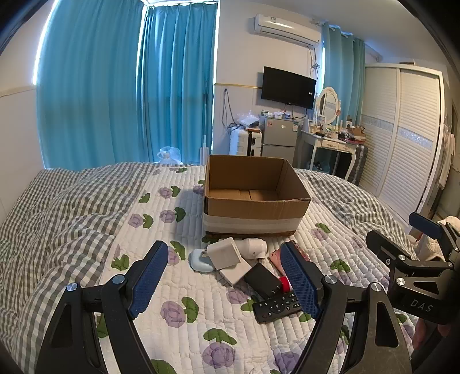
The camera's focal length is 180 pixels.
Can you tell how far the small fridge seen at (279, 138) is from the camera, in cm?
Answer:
179.0 cm or so.
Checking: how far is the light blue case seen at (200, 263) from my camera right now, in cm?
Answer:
31.6 cm, roughly.
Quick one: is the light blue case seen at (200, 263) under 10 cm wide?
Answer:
yes
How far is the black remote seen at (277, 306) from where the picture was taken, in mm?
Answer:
I'd estimate 250 mm.
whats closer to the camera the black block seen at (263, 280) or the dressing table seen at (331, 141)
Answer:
The black block.
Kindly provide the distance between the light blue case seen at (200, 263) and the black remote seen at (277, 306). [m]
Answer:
Close to 0.164 m.
